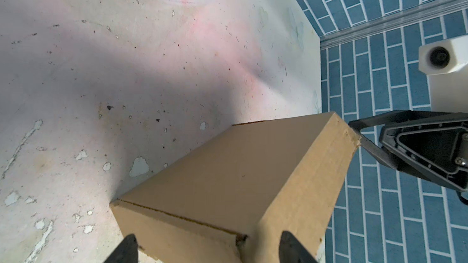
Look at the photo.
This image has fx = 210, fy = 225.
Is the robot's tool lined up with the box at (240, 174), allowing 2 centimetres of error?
No

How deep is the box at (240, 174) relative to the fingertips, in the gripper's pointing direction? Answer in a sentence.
Along where the gripper points, the separation between its tips and the box at (240, 174) is 6.1 centimetres.

